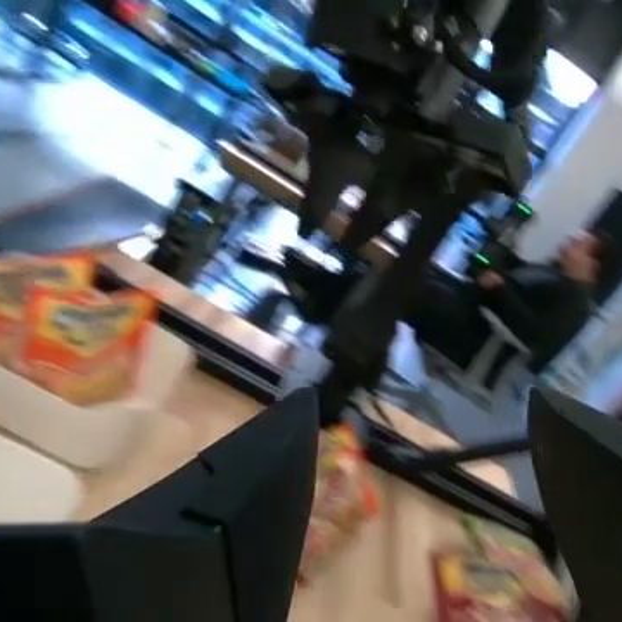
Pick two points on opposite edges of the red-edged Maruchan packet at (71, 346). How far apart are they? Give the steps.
True size ≈ 11.0 cm
Edges: (23, 345), (142, 349)
Size in pixels = √((142 − 23)² + (349 − 345)²) = 119 px
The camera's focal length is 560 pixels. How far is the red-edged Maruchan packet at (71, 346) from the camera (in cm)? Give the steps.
Distance from the camera = focal length × true size ÷ size in pixels = 560 × 11.0 ÷ 119 = 51.8 cm
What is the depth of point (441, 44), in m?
0.325
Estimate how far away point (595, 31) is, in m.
4.235
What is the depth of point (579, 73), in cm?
432.1
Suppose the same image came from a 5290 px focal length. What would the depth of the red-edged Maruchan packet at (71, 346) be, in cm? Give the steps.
Distance from the camera = focal length × true size ÷ size in pixels = 5290 × 11.0 ÷ 119 = 489.0 cm
